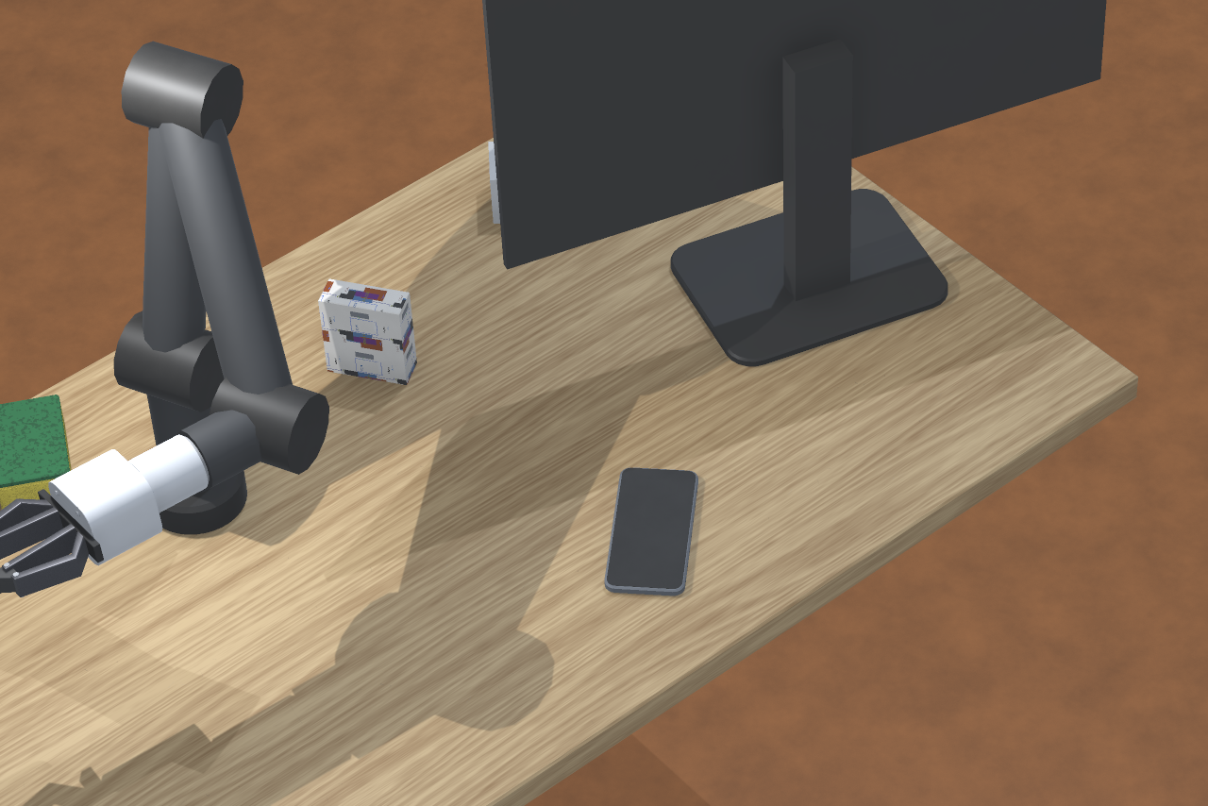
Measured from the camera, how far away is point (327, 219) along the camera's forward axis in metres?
4.639

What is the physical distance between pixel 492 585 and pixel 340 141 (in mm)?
1758

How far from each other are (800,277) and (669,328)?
12.8 centimetres

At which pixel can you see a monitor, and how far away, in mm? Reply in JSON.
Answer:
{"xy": [751, 119], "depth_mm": 3155}

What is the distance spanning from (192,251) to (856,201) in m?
0.745

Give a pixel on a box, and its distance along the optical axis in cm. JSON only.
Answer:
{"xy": [367, 331], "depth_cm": 321.5}

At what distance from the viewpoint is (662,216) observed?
3190 mm

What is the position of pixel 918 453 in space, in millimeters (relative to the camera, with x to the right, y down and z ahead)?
(275, 44, 3167)

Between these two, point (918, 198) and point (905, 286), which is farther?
point (918, 198)

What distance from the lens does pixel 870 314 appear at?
3277 mm

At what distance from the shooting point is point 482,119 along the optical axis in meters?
4.764

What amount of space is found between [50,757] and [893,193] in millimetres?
1940

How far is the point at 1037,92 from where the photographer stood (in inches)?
129.14

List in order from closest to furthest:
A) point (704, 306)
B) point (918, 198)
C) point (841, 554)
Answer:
point (841, 554), point (704, 306), point (918, 198)

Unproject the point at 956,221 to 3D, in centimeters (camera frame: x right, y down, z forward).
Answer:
(44.7, -23.0, 458.9)

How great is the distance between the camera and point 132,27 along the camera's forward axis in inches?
193.97

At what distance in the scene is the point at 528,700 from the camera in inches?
117.57

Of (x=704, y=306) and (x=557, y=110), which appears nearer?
(x=557, y=110)

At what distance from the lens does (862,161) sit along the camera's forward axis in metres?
4.676
